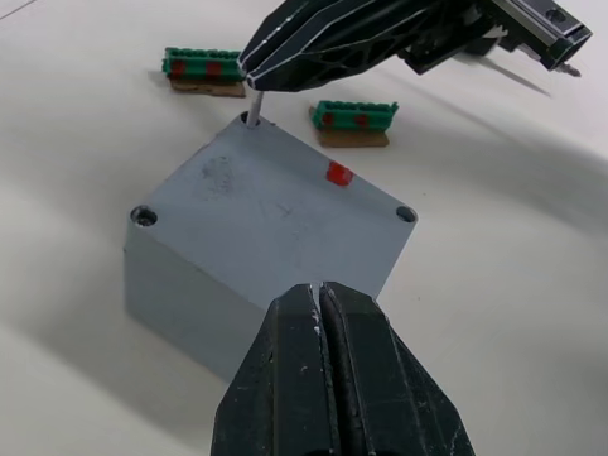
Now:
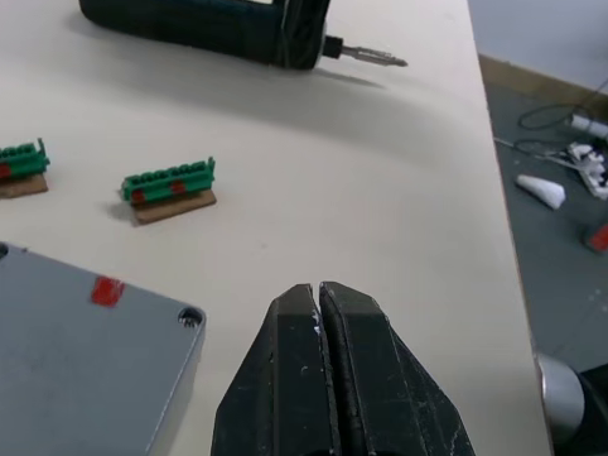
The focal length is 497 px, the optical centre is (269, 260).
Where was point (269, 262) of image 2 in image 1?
[429, 209]
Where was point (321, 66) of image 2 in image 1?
[491, 56]
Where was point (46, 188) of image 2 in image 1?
[244, 95]
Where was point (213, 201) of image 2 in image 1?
[385, 144]
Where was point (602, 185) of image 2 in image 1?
out of view
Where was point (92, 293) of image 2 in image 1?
[327, 173]
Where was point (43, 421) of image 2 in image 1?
[292, 255]
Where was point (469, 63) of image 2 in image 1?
out of view
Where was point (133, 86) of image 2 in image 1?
hidden
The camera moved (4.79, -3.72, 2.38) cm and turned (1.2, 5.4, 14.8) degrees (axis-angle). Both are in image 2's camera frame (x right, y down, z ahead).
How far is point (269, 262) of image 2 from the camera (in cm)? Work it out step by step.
Same point in image 1: (429, 209)
Lens distortion: small
Corrected for the turn = (429, 209) rotated by (-1.2, -5.4, -14.8) degrees = (362, 188)
Shift in x = 362 - 269 = 93 px
Pixels from centre = 362 - 269 = 93 px
Depth = (focal length * move right - pixels from centre * move ahead) / shift = (497 * 4.79 - 93 * 2.38) / 93 = (2380.63 - 221.34) / 93 = 2159.29 / 93 = 23.2 cm
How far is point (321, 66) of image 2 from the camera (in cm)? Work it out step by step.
Same point in image 1: (491, 56)
Lens distortion: small
Corrected for the turn = (491, 56) rotated by (-1.2, -5.4, -14.8) degrees = (381, 32)
Shift in x = 381 - 321 = 60 px
Pixels from centre = 381 - 269 = 112 px
Depth = (focal length * move right - pixels from centre * move ahead) / shift = (497 * 4.79 - 112 * 2.38) / 60 = (2380.63 - 266.56) / 60 = 2114.07 / 60 = 35.2 cm
